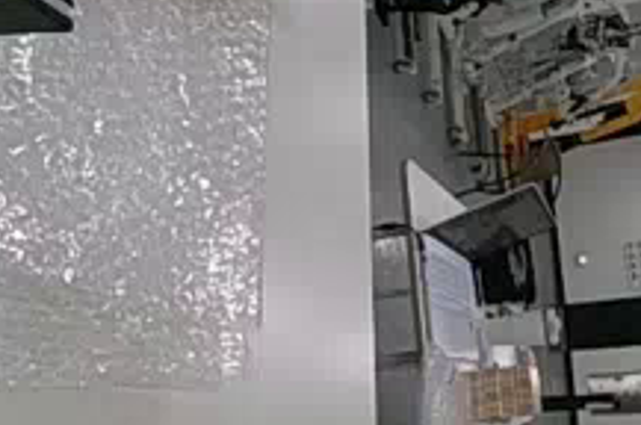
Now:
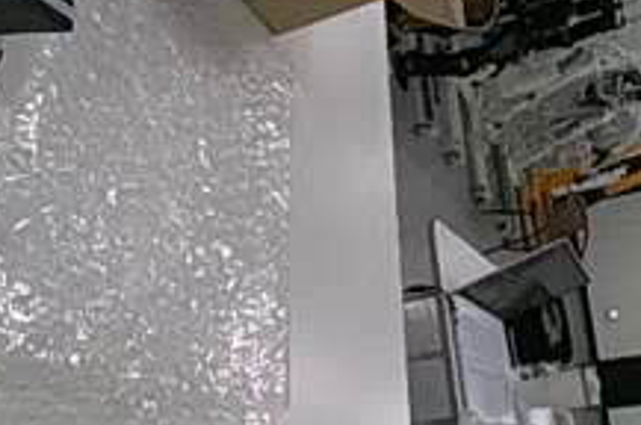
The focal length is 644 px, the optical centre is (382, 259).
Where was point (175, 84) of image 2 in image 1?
[157, 20]
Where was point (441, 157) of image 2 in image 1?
[419, 97]
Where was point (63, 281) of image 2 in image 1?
[56, 205]
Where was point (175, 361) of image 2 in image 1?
[157, 282]
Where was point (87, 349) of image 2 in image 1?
[78, 267]
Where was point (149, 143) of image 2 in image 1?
[132, 77]
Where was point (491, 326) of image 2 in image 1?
[459, 265]
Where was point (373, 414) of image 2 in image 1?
[339, 341]
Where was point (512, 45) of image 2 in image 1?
out of view
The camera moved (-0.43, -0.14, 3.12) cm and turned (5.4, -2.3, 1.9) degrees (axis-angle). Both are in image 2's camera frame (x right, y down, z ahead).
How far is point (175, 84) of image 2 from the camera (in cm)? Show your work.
Match in image 1: (157, 20)
Lens distortion: small
Corrected for the turn = (157, 20) rotated by (-5.4, 2.3, -1.9) degrees = (185, 96)
Disparity in y = 96 - 84 = 12 px
Pixels from centre = 96 - 259 = -163 px
Depth = (focal length * move down - pixels from centre * move ahead) / disparity = (644 * (-0.14) - (-163) * 3.12) / 12 = (-90.16 - (-508.56)) / 12 = 418.4 / 12 = 34.9 cm
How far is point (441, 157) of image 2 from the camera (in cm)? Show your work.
Match in image 1: (419, 97)
Lens distortion: small
Corrected for the turn = (419, 97) rotated by (-5.4, 2.3, -1.9) degrees = (440, 158)
Disparity in x = 440 - 441 = -1 px, too small to triangulate
Depth by eye: about 413.7 cm
